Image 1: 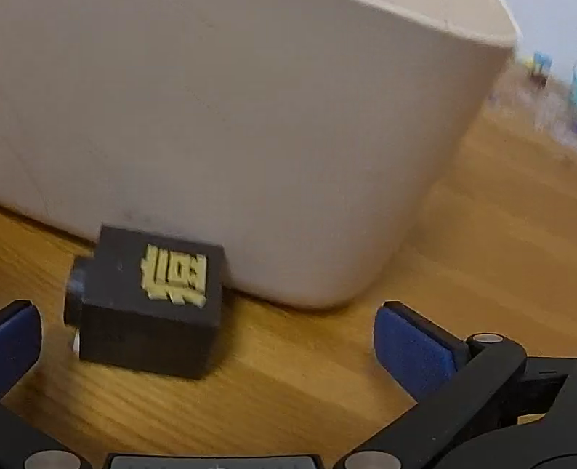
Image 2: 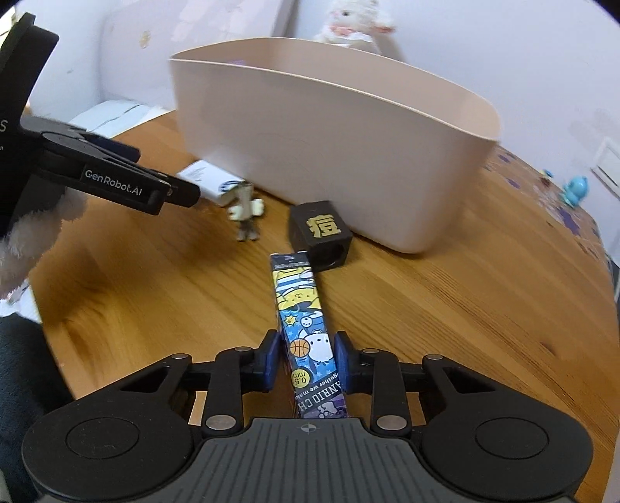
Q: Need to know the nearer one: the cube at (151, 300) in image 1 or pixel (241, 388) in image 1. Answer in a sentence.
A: The cube at (151, 300) in image 1 sits closer.
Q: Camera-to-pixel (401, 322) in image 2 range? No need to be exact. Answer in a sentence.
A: It's 19 centimeters away.
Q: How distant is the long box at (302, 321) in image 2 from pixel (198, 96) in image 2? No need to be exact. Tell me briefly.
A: Somewhere around 20 centimeters.
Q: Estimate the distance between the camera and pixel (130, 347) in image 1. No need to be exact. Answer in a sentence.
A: It's roughly 15 centimeters from the lens.
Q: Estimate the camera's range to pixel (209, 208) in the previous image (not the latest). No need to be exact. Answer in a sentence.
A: I'd estimate 16 centimeters.
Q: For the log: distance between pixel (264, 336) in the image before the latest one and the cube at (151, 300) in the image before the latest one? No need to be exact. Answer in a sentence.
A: They're about 5 centimeters apart.
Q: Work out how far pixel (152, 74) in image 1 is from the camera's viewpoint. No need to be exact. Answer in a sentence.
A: It's about 13 centimeters away.
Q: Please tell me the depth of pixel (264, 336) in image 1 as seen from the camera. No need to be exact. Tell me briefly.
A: Around 19 centimeters.
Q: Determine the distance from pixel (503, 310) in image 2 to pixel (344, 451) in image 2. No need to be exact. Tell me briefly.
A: About 22 centimeters.
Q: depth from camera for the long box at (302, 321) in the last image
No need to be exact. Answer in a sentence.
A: The long box at (302, 321) in the last image sits about 13 centimeters away.
